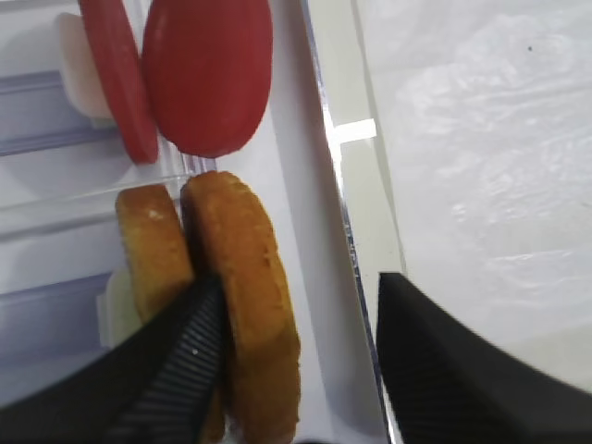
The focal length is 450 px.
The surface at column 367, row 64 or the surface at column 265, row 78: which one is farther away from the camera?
surface at column 367, row 64
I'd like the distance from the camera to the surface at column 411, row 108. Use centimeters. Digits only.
24.3
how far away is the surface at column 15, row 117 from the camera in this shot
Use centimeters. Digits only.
21.4
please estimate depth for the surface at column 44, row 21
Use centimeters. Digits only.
21.8
